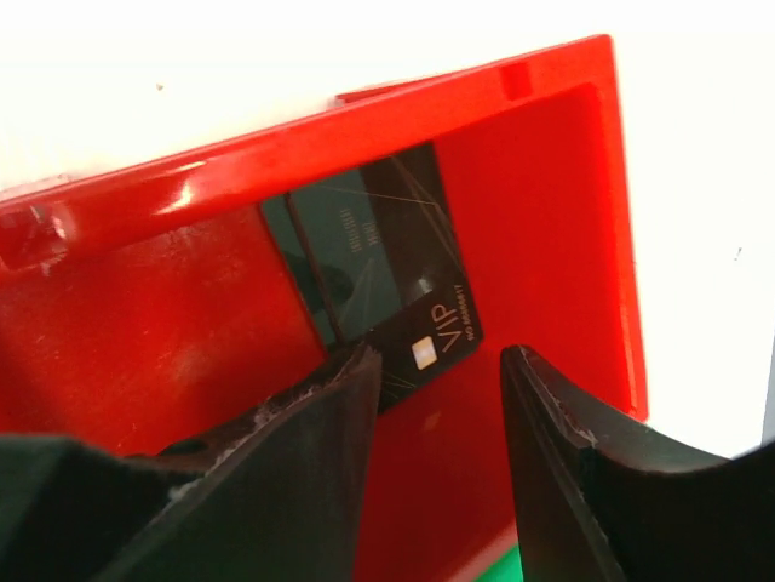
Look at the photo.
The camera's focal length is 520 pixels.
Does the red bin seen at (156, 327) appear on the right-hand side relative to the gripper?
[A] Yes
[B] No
[B] No
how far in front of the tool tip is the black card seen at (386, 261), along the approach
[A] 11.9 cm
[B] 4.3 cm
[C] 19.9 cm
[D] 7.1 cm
[B] 4.3 cm
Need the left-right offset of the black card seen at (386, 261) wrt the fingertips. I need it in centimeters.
Left: 1.9 cm.
